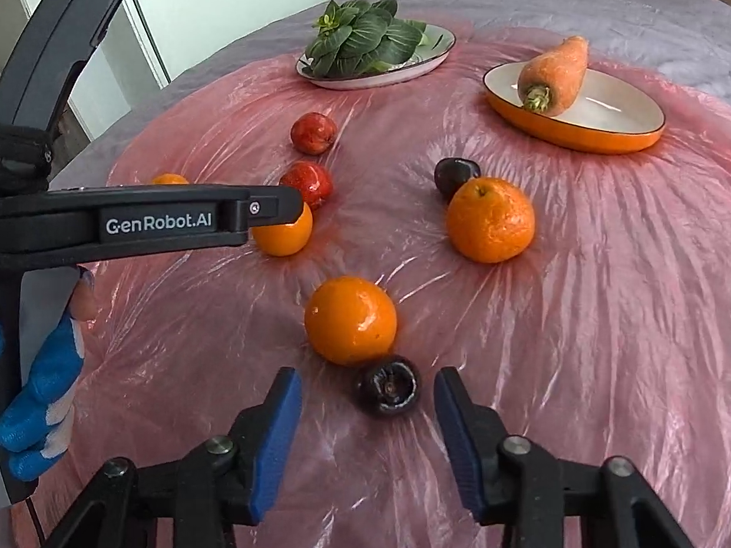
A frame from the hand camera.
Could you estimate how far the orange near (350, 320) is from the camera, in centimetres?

14.5

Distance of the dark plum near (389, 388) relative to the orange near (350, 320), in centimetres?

3.1

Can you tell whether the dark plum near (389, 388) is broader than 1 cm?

yes

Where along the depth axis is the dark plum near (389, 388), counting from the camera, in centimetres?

13.5

